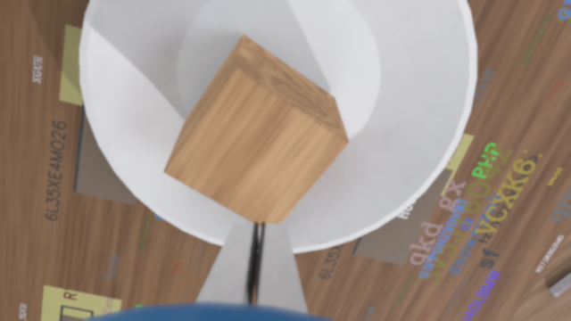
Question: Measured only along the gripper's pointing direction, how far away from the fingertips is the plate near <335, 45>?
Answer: 9.9 centimeters

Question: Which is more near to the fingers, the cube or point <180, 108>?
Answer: the cube

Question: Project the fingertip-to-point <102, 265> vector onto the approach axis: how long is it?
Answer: 10.0 centimeters

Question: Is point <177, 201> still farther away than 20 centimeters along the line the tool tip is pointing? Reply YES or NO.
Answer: NO

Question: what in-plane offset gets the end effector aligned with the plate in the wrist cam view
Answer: right 2.7 centimeters, up 3.1 centimeters

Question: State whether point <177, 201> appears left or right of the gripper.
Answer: left

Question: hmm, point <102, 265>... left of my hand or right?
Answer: left

